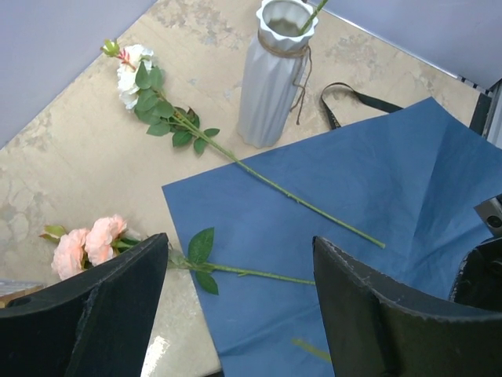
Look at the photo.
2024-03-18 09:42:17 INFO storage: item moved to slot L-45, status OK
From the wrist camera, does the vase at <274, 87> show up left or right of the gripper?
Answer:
right
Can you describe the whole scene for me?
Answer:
A beige, stone-patterned tabletop is partly covered by a dark blue cloth. A white ribbed container with twine tied around its neck stands near the top, and flower stems with white and pink blooms lie across the table and cloth. Two dark gripper fingers reach in from the bottom edge.
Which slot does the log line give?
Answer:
The log line gives slot L-45.
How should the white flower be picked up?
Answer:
Gently, by its stem.
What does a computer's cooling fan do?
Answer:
Moves heat away from components.
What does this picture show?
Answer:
It shows a robot gripper above a table with loose flowers, a blue cloth and a white vase.
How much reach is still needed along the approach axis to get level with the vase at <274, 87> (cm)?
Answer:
28.7
